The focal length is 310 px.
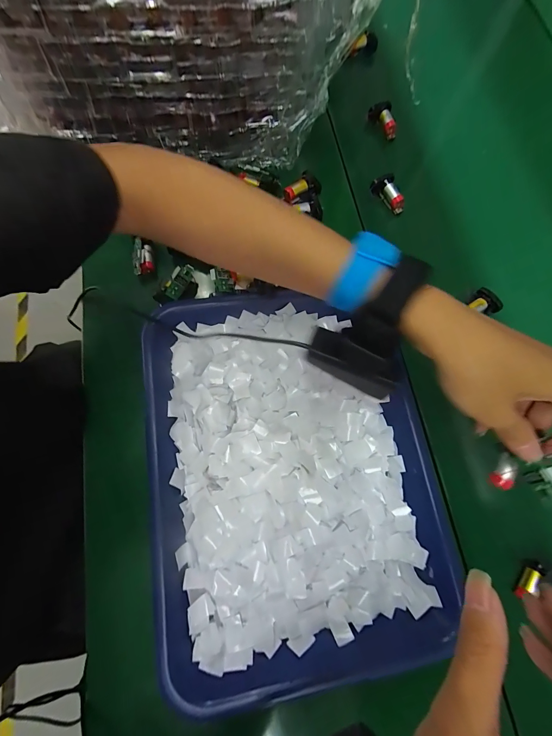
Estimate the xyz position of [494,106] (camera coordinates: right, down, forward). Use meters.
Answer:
(0.497, -0.596, 0.709)

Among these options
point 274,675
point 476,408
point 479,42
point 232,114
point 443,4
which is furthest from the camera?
point 479,42

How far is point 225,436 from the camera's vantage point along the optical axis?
0.967 ft

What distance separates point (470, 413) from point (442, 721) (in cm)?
14.8

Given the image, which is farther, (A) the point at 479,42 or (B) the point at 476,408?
(A) the point at 479,42

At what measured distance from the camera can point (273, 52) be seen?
0.285 meters

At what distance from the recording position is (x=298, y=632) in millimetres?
263

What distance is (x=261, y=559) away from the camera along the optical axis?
262 millimetres

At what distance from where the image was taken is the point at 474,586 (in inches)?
6.36

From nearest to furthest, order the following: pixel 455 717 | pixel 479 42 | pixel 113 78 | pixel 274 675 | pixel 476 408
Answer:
1. pixel 455 717
2. pixel 476 408
3. pixel 274 675
4. pixel 113 78
5. pixel 479 42

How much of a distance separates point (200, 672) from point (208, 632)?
2.4cm

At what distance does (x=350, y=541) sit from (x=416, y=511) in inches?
2.72

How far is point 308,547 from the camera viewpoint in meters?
0.269

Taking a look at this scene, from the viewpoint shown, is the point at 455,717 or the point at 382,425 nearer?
the point at 455,717

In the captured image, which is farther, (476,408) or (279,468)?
(279,468)

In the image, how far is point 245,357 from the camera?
0.317 meters

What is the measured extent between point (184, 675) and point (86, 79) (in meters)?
0.506

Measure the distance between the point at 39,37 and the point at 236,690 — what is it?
0.516 m

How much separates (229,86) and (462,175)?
806 mm

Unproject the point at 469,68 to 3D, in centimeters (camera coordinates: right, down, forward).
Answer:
(40.8, -63.2, 65.6)

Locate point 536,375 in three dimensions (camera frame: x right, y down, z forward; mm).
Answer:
(151, 4, 180)

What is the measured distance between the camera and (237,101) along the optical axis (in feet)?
1.087

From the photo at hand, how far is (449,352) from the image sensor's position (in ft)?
0.612
